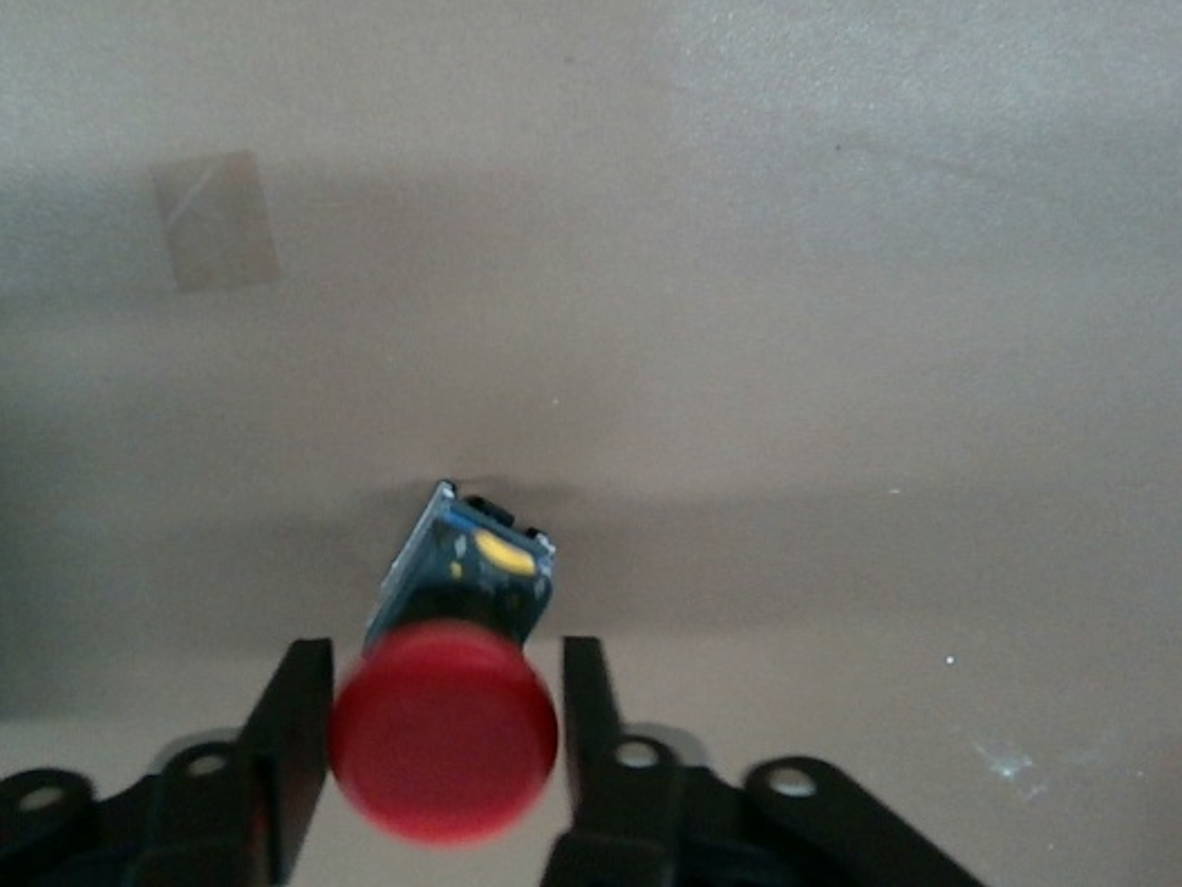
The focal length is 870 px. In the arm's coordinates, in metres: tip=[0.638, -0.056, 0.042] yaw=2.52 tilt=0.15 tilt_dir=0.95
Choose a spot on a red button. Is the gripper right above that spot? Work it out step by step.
Red button: pixel (442, 738)
Where the gripper would land: (447, 687)
Error right in the picture ≈ 0.001 m
Error up in the picture ≈ 0.006 m, ignoring height (the point only appears below the landing spot because of the viewpoint)
Picture right, in the arm's axes = (cos(yaw), sin(yaw)) = (cos(2.52), sin(2.52)) = (-0.813, 0.582)
Picture up, in the arm's axes = (-sin(yaw), cos(yaw)) = (-0.582, -0.813)
Move = error right × picture right + error up × picture up = 0.001 × (-0.813, 0.582) + 0.006 × (-0.582, -0.813) = (-0.004, -0.004) m
Goal = tip + move = (0.638, -0.056) + (-0.004, -0.004) = (0.634, -0.060) m
Length of the move = √((-0.004)² + (-0.004)²) = 0.006 m
Lined up (within 0.02 m)? 0.006 < 0.02, so yes
